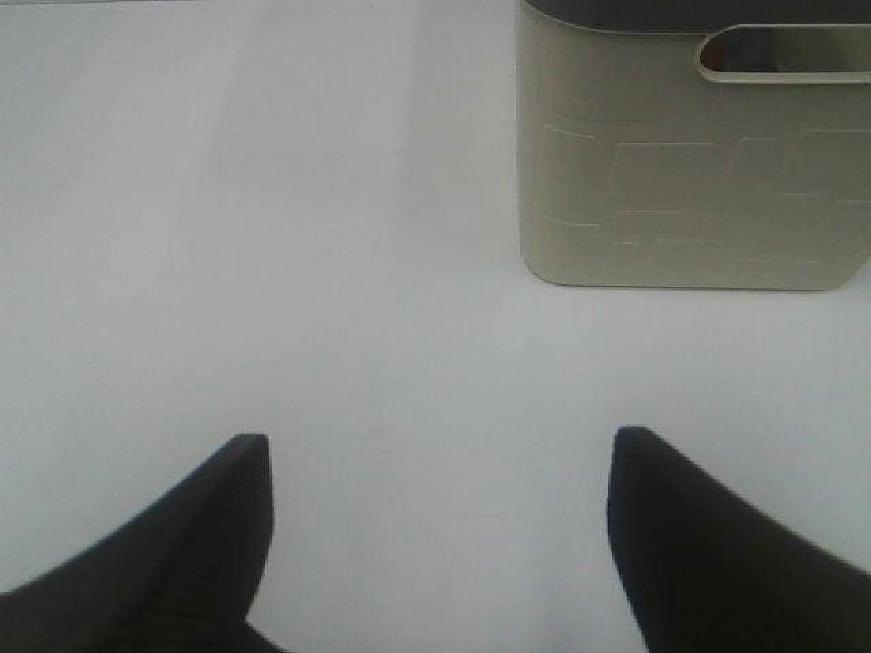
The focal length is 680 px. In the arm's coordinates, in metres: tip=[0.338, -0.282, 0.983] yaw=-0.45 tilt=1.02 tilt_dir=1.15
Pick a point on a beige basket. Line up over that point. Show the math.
Beige basket: pixel (694, 163)
Going straight down, the gripper lands: below the image
Error right in the image ≈ 0.128 m
Error up in the image ≈ 0.215 m
Image right, in the arm's axes = (cos(yaw), sin(yaw)) = (cos(-0.45), sin(-0.45)) = (0.900, -0.435)
Image up, in the arm's axes = (-sin(yaw), cos(yaw)) = (0.435, 0.900)
Move = error right × image right + error up × image up = 0.128 × (0.900, -0.435) + 0.215 × (0.435, 0.900) = (0.209, 0.138) m
New position = tip + move = (0.338, -0.282) + (0.209, 0.138) = (0.547, -0.144) m
Length of the move = √(0.209² + 0.138²) = 0.250 m
Already lined up (within 0.02 m)? 0.250 ≥ 0.02, so no
